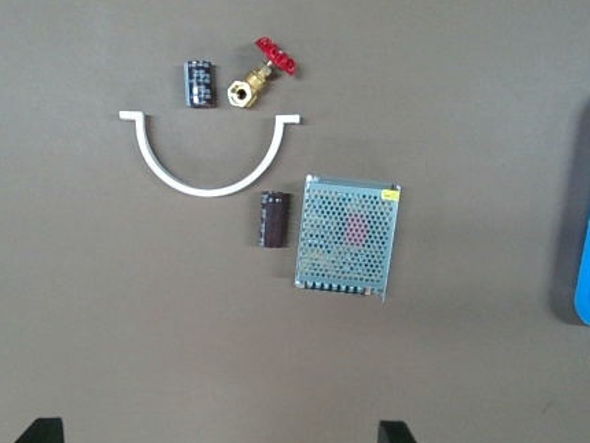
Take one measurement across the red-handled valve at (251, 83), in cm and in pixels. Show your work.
Physical span ≈ 7.4 cm
Edge pixels: (232, 105), (281, 51)
Span in pixels = √((281 - 232)² + (105 - 51)²) = 73 px
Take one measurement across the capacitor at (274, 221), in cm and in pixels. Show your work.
Physical span ≈ 6.1 cm
Edge pixels: (273, 247), (276, 193)
Span in pixels = √((276 - 273)² + (247 - 193)²) = 54 px
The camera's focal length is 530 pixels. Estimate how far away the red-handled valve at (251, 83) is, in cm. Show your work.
Distance from the camera = focal length · physical span / span in pixels = 530 · 7.4 / 73 = 53.7 cm
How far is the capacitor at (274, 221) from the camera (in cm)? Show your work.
Distance from the camera = focal length · physical span / span in pixels = 530 · 6.1 / 54 = 59.9 cm
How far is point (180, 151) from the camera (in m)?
0.608
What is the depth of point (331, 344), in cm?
64.0
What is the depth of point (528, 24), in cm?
56.3
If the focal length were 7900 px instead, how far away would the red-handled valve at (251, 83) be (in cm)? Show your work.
Distance from the camera = focal length · physical span / span in pixels = 7900 · 7.4 / 73 = 800.8 cm
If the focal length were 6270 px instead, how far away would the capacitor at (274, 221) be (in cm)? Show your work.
Distance from the camera = focal length · physical span / span in pixels = 6270 · 6.1 / 54 = 708.3 cm
